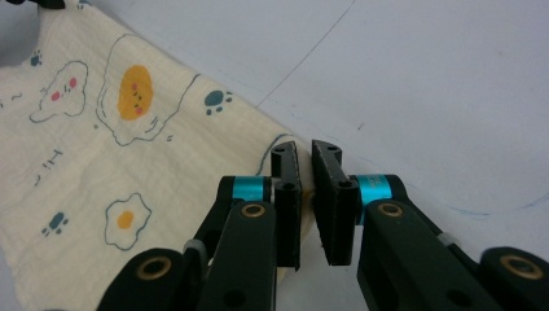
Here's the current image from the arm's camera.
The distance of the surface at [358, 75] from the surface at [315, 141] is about seven centimetres.
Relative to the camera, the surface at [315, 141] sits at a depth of ten centimetres.
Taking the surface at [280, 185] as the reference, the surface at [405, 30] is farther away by eight centimetres.
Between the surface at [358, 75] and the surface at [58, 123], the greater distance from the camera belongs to the surface at [58, 123].
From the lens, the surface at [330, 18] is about eighteen centimetres away.
